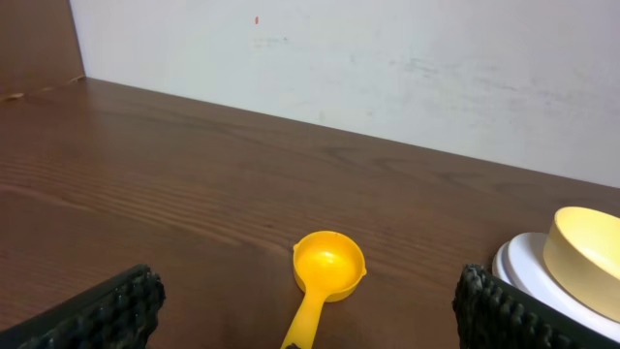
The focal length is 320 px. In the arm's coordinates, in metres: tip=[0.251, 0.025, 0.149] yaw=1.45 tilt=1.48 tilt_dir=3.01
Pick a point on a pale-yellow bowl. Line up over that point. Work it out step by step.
Pale-yellow bowl: at (575, 253)
Going straight down, the gripper lands: below the image
Gap right in the image ≈ 0.241 m
Gap up in the image ≈ 0.128 m
Image right, in the arm's axes = (cos(yaw), sin(yaw)) = (cos(1.45), sin(1.45)) = (0.121, 0.993)
Image up, in the arm's axes = (-sin(yaw), cos(yaw)) = (-0.993, 0.121)
Move = gap right * image right + gap up * image up = 0.241 * (0.121, 0.993) + 0.128 * (-0.993, 0.121) = (-0.098, 0.255) m
Target = tip + move = (0.251, 0.025) + (-0.098, 0.255) = (0.153, 0.280) m
Length of the move = sqrt((-0.098)^2 + 0.255^2) = 0.273 m
Lined up before the move (within 0.02 m)? 0.273 >= 0.02, so no
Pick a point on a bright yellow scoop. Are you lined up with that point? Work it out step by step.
Bright yellow scoop: at (327, 257)
Going straight down, the gripper lands: below the image
Gap right in the image ≈ 0.040 m
Gap up in the image ≈ 0.158 m
Image right, in the arm's axes = (cos(yaw), sin(yaw)) = (cos(1.45), sin(1.45)) = (0.121, 0.993)
Image up, in the arm's axes = (-sin(yaw), cos(yaw)) = (-0.993, 0.121)
Move = gap right * image right + gap up * image up = 0.040 * (0.121, 0.993) + 0.158 * (-0.993, 0.121) = (-0.152, 0.059) m
Target = tip + move = (0.251, 0.025) + (-0.152, 0.059) = (0.099, 0.084) m
Length of the move = sqrt((-0.152)^2 + 0.059^2) = 0.163 m
Lined up (within 0.02 m)? 0.163 >= 0.02, so no
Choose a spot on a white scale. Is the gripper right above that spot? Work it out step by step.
White scale: at (519, 268)
Going straight down, the gripper lands: below the image
Gap right in the image ≈ 0.219 m
Gap up in the image ≈ 0.143 m
Image right, in the arm's axes = (cos(yaw), sin(yaw)) = (cos(1.45), sin(1.45)) = (0.121, 0.993)
Image up, in the arm's axes = (-sin(yaw), cos(yaw)) = (-0.993, 0.121)
Move = gap right * image right + gap up * image up = 0.219 * (0.121, 0.993) + 0.143 * (-0.993, 0.121) = (-0.115, 0.235) m
Target = tip + move = (0.251, 0.025) + (-0.115, 0.235) = (0.136, 0.260) m
Length of the move = sqrt((-0.115)^2 + 0.235^2) = 0.262 m
Lined up (within 0.02 m)? 0.262 >= 0.02, so no
